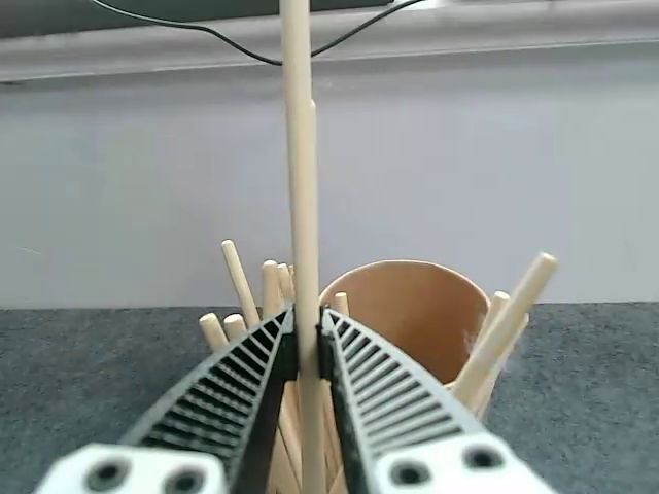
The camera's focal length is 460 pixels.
- pixel (x=57, y=61) depth estimate: 39 centimetres
- greater camera distance (pixel (x=63, y=427), pixel (x=499, y=198)): pixel (x=499, y=198)
- point-to-point distance the pale wall at (x=463, y=166)–pixel (x=499, y=198): 5 centimetres
- pixel (x=534, y=132)–pixel (x=538, y=235) distance: 11 centimetres
